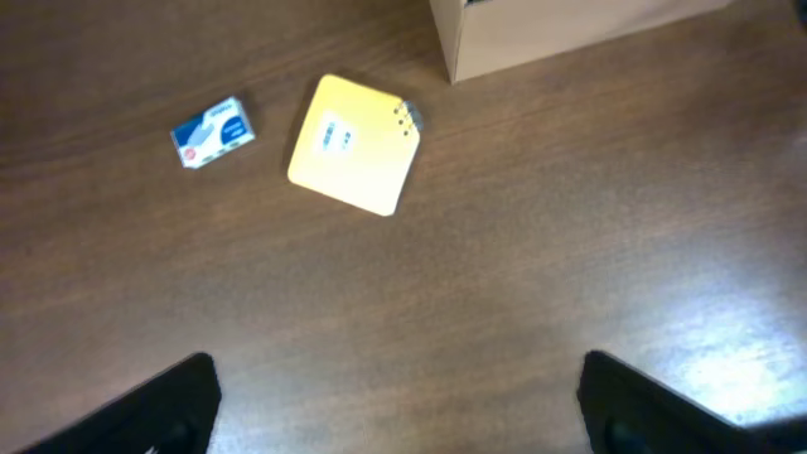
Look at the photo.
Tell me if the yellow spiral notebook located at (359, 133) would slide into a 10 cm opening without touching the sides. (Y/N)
Y
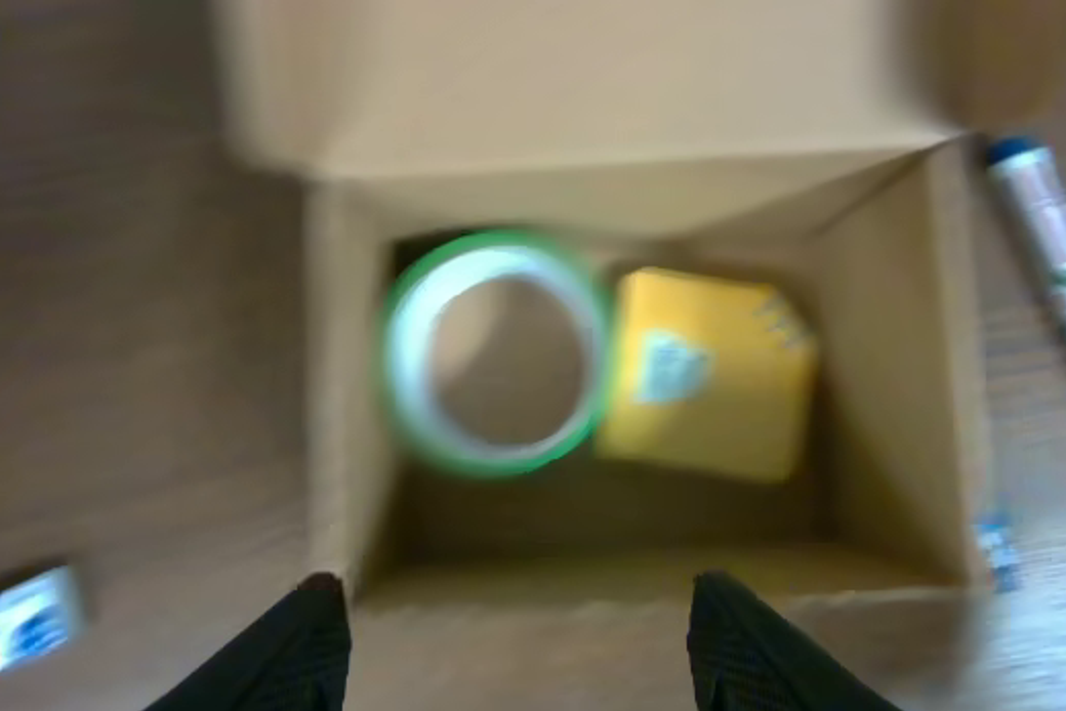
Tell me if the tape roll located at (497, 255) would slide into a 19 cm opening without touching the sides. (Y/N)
Y
